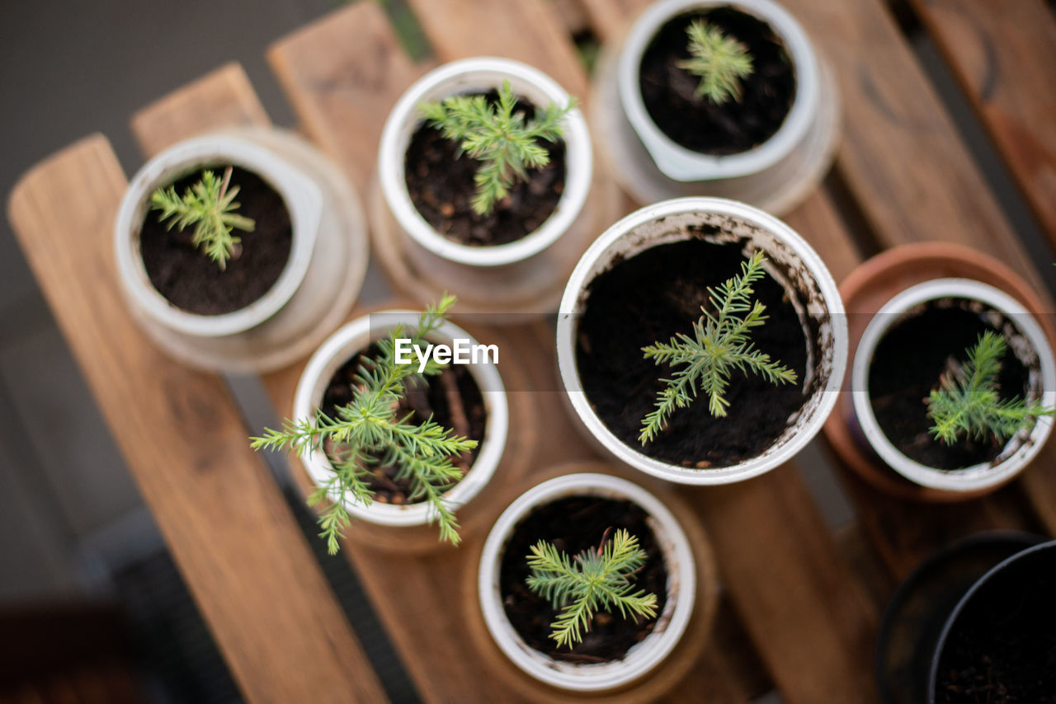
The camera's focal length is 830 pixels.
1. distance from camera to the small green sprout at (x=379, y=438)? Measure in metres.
About 0.330m.
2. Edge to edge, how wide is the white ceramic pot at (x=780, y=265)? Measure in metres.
About 0.102m.
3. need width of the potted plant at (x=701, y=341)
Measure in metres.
About 0.107m.
